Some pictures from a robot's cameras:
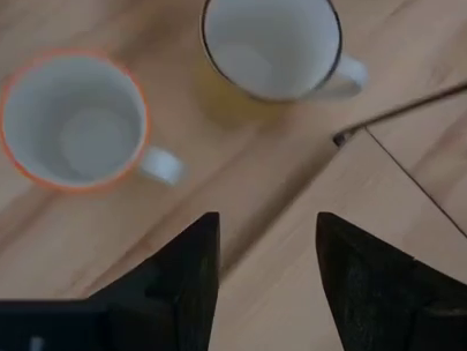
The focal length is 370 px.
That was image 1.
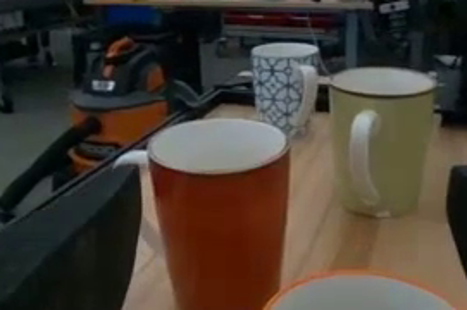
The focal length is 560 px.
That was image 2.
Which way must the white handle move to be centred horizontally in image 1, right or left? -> right
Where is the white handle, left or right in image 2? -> right
